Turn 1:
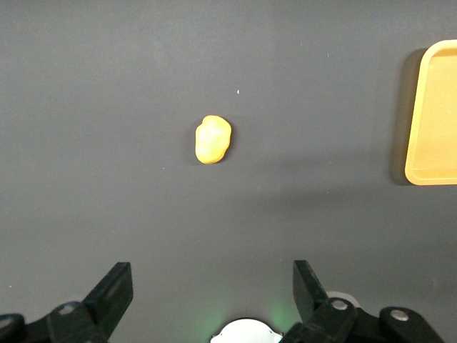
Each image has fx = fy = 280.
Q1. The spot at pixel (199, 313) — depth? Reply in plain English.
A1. Approximately 65.9 cm.

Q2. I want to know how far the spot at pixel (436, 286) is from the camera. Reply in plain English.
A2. Around 61.7 cm.

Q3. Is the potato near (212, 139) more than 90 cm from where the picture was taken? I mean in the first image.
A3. nope

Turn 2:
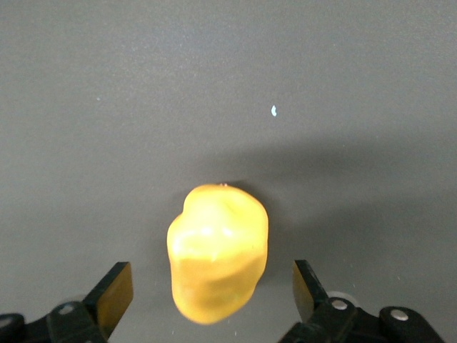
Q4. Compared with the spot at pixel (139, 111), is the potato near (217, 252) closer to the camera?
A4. yep

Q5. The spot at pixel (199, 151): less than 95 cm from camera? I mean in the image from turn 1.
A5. yep

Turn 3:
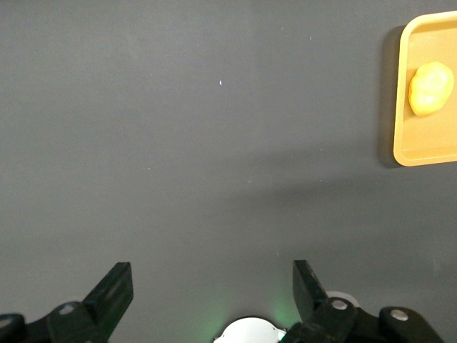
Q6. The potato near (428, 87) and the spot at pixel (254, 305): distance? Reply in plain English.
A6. Straight line: 55.3 cm.

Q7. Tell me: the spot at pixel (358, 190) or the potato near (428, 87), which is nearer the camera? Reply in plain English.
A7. Pretty sure it's the potato near (428, 87).

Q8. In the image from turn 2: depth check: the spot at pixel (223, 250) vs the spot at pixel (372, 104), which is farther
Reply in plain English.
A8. The spot at pixel (372, 104) is further.

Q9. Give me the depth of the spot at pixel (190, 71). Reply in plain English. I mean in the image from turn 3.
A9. It's 49.1 cm away.

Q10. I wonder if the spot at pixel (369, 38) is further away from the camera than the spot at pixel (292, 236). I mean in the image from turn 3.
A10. nope

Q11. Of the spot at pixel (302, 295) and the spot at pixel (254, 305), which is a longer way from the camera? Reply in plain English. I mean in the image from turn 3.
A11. The spot at pixel (254, 305), by depth.

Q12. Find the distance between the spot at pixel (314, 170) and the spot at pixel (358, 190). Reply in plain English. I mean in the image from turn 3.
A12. Somewhere around 10.3 cm.

